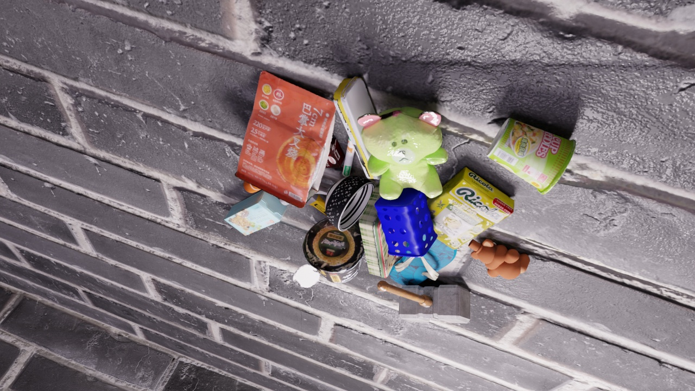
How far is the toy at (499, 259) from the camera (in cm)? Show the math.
Opposite edges: (468, 246), (527, 268)
Real span across the line of sight: about 13.4 cm
Span in the image = sqrt((527 - 468)^2 + (268 - 246)^2) = 63 px
Focal length: about 500 px
Distance from the camera = focal length * real span / span in the image = 500 * 13.4 / 63 = 106.3 cm
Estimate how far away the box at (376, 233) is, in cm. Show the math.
Opposite edges: (368, 201), (387, 277)
Real span across the line of sight: about 17.0 cm
Span in the image = sqrt((387 - 368)^2 + (277 - 201)^2) = 78 px
Distance from the camera = focal length * real span / span in the image = 500 * 17.0 / 78 = 109.0 cm
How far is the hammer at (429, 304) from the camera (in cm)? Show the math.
Opposite edges: (378, 289), (470, 294)
Real span across the line of sight: about 21.4 cm
Span in the image = sqrt((470 - 378)^2 + (294 - 289)^2) = 92 px
Distance from the camera = focal length * real span / span in the image = 500 * 21.4 / 92 = 116.3 cm
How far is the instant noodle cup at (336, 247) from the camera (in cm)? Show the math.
Opposite edges: (328, 219), (328, 280)
Real span across the line of sight: about 14.0 cm
Span in the image = 280 - 219 = 61 px
Distance from the camera = focal length * real span / span in the image = 500 * 14.0 / 61 = 114.8 cm
